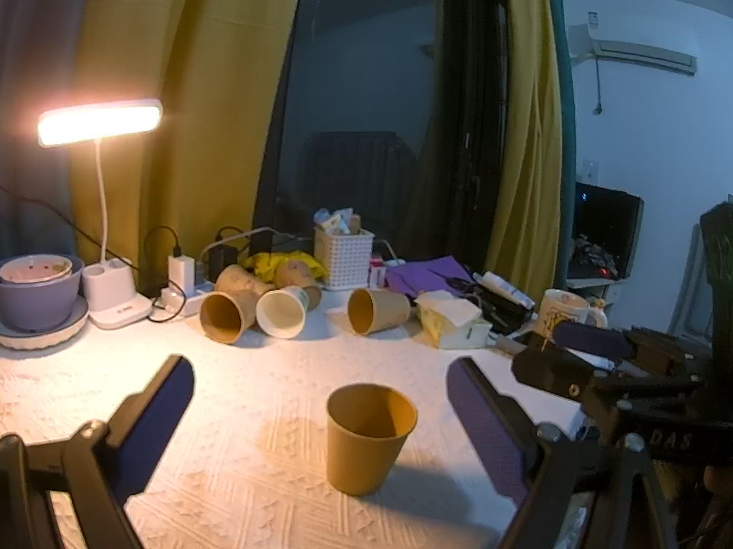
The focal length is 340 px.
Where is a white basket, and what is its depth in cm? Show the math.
Location: (346, 254)
Opposite edges: (317, 258), (369, 261)
Size in the image = √((369 - 317)² + (261 - 258)²) = 52 px
Physical size ≈ 10.9 cm
Distance = focal length · physical size / size in the image = 340 · 10.9 / 52 = 71.3 cm
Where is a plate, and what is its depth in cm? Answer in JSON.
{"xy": [78, 312], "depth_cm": 40.6}
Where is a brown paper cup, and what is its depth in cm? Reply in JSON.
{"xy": [370, 419], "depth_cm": 27.1}
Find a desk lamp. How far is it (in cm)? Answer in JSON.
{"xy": [109, 289], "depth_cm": 45.9}
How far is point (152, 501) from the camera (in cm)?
19.5
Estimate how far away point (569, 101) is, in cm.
93.0
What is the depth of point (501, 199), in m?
1.083
